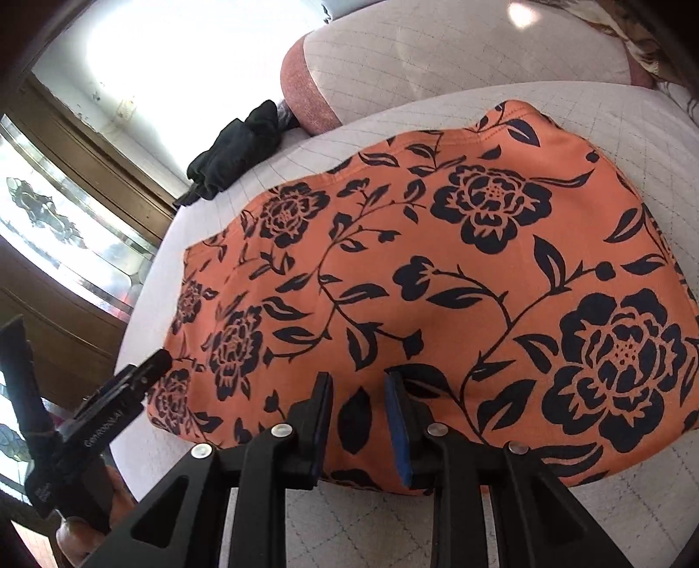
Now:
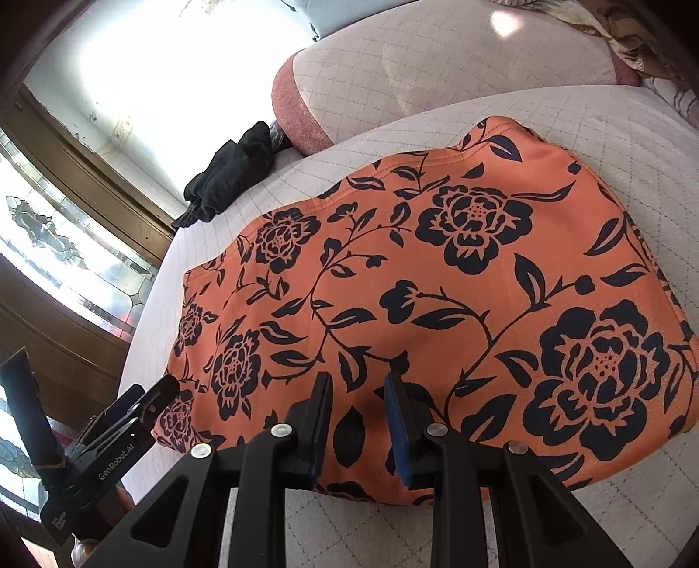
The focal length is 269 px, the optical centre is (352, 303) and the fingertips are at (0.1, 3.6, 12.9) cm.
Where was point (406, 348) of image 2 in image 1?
[420, 326]
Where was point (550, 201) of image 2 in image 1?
[569, 187]
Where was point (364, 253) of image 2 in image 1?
[376, 228]
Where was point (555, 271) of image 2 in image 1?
[576, 255]
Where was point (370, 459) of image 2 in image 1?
[378, 445]
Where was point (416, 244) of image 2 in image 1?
[431, 221]
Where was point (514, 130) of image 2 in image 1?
[533, 115]
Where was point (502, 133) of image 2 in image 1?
[521, 117]
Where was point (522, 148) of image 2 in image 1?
[541, 133]
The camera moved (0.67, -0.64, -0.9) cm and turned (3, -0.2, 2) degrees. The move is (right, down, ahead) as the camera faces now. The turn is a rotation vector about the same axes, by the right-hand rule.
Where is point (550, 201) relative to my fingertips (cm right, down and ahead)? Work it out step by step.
Match in image 1: (569, 187)
Lens distortion: too large to triangulate
Depth by eye ≈ 12.7 cm
Right of the camera ≈ 12.6 cm
Down from the camera ≈ -6.5 cm
Offset = (right, down, depth) − fingertips = (12.6, -6.5, 12.7) − (0.1, 3.6, 12.9) = (12.5, -10.1, -0.2) cm
Would the fingertips close on that exact spot? no
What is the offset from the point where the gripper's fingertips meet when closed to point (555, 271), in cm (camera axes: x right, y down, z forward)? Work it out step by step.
Match in image 1: (576, 255)
Lens distortion: too large to triangulate
Depth by eye ≈ 11.1 cm
Right of the camera ≈ 10.7 cm
Down from the camera ≈ -1.7 cm
Offset = (right, down, depth) − fingertips = (10.7, -1.7, 11.1) − (0.1, 3.6, 12.9) = (10.6, -5.3, -1.8) cm
Would the fingertips close on that exact spot? no
